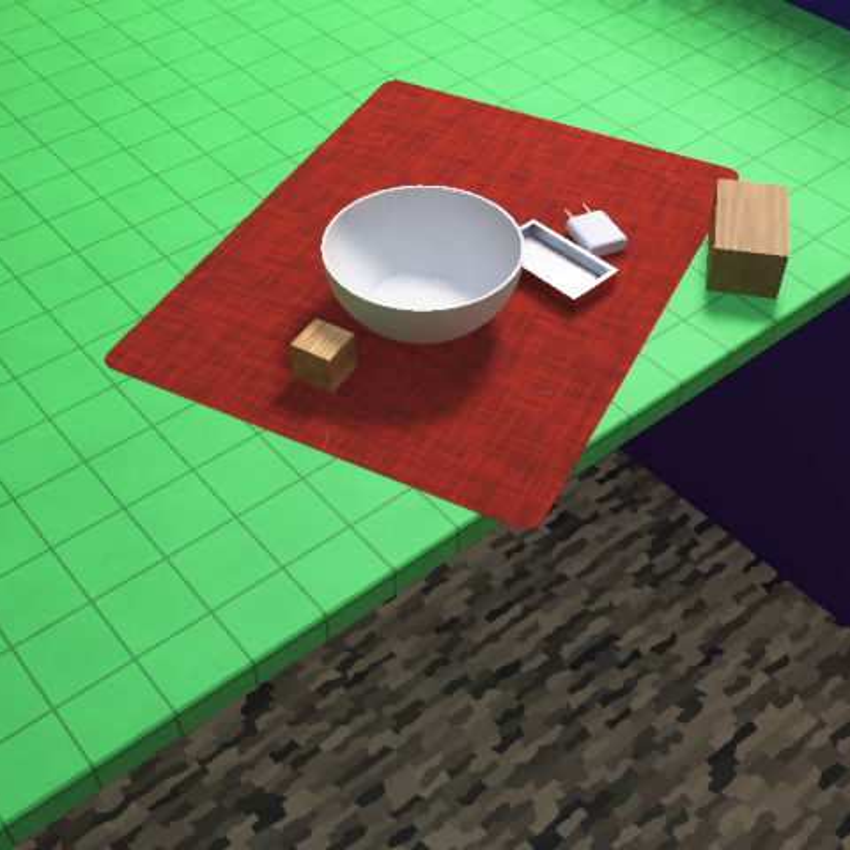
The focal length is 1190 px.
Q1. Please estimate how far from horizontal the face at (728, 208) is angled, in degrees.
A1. roughly 0°

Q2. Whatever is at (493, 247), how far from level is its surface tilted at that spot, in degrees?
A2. roughly 64°

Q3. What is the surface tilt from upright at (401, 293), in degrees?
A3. roughly 90°

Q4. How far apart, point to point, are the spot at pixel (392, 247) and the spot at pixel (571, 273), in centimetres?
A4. roughly 15.6 centimeters

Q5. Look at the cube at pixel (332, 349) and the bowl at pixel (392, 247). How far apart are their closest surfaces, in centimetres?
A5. roughly 1.3 centimeters

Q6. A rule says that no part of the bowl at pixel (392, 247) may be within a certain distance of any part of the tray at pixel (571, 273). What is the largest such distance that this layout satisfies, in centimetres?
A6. roughly 2.3 centimeters

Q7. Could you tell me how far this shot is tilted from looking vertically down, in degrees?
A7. roughly 44°

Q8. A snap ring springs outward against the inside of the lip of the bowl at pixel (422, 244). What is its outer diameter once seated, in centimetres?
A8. roughly 15.8 centimeters

